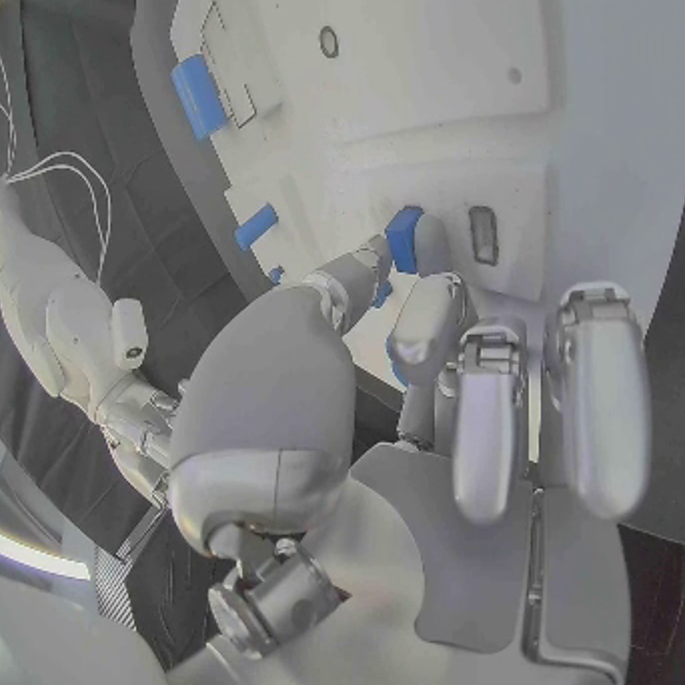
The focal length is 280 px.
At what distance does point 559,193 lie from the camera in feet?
0.233

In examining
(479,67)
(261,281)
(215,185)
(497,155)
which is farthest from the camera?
(261,281)

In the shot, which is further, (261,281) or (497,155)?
(261,281)

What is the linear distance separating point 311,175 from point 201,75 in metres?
0.138

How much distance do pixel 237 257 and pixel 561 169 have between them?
0.504 m

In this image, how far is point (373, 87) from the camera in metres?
0.093

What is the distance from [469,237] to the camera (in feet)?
0.349

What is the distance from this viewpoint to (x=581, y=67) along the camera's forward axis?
4.1 centimetres

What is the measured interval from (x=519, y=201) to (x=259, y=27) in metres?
0.171

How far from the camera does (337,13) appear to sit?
0.264 feet

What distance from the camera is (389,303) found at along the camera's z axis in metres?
0.199

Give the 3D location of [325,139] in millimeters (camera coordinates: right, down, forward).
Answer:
(-13, -95, 142)

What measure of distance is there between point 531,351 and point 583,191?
81 millimetres

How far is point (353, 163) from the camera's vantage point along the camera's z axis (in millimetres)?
137

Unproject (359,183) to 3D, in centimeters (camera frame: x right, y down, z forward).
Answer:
(0.8, -7.2, 14.2)

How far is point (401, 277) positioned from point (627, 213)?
0.131 metres

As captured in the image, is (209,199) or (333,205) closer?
(333,205)

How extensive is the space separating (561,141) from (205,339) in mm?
1249

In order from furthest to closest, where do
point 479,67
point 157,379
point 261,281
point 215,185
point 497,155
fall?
1. point 157,379
2. point 261,281
3. point 215,185
4. point 497,155
5. point 479,67

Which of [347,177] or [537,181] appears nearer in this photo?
[537,181]

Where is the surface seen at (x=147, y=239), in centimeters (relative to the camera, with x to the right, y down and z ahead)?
(-72.9, -26.9, 83.9)

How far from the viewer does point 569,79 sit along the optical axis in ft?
0.151

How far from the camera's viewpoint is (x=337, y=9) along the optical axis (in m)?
0.079
